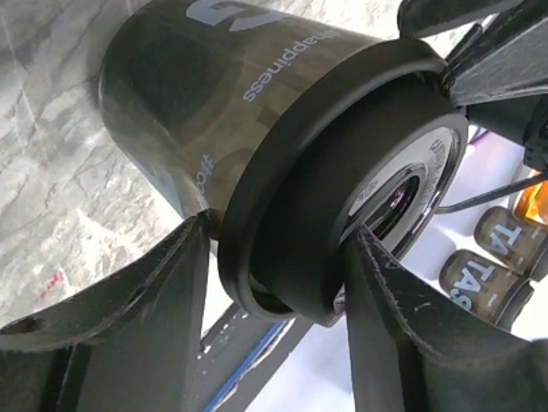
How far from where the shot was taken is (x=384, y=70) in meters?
0.123

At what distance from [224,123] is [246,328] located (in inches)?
9.97

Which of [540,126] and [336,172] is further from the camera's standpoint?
[540,126]

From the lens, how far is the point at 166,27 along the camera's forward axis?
0.162 meters

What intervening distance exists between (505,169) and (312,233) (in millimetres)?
645

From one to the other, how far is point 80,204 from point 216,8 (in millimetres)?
95

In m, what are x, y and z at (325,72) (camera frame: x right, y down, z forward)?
(0.013, -0.032, 0.126)

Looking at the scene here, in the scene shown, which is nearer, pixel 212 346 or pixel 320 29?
pixel 320 29

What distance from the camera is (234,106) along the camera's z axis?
0.135 metres

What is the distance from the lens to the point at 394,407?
0.068 metres

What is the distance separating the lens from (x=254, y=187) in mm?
123

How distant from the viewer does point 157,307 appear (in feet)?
0.304

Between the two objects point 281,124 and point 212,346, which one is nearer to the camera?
point 281,124

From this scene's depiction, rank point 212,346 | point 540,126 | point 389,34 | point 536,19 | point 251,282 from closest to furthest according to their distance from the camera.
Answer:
point 536,19 < point 251,282 < point 389,34 < point 212,346 < point 540,126

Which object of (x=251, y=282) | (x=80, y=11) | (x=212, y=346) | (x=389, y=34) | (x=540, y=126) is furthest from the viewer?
(x=540, y=126)

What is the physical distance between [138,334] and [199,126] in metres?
0.071

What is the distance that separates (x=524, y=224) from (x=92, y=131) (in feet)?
2.188

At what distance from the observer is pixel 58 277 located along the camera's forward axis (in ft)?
0.718

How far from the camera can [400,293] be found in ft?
0.304

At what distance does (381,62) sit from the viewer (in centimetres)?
12.4

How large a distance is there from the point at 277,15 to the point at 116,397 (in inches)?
4.54

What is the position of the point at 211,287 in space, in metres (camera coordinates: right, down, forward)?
(-0.035, 0.046, 0.307)

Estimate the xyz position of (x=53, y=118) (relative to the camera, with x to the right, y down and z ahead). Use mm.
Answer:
(-74, -30, 179)
